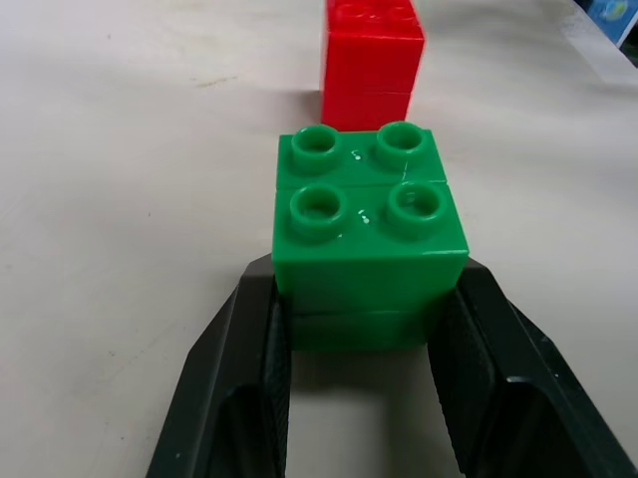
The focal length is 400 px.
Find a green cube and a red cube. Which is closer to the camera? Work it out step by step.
Green cube: pixel (368, 228), depth ≈ 7.1 cm
Red cube: pixel (372, 60), depth ≈ 11.8 cm
Comparison: 7.1 < 11.8
Answer: green cube
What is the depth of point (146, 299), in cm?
9.4
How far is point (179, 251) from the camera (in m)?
0.103
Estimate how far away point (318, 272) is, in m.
0.070
